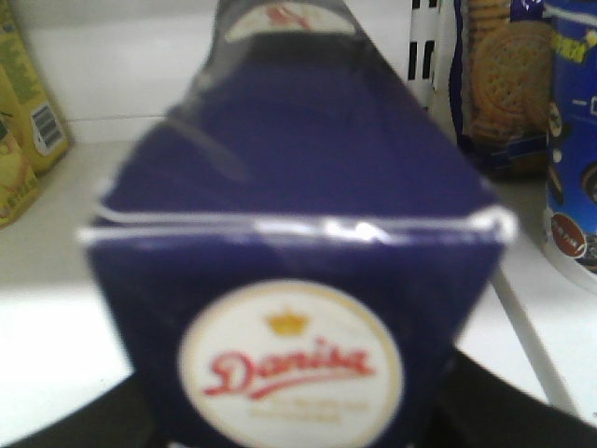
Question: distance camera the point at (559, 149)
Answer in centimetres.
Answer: 17.4 cm

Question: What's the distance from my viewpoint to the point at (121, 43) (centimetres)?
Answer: 32.7 cm

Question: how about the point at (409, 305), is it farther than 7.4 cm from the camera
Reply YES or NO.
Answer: NO

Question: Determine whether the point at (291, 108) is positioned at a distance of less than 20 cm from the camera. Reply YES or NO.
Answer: YES

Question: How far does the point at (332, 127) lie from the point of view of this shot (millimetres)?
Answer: 66 mm

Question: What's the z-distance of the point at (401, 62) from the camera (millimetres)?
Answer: 325 mm

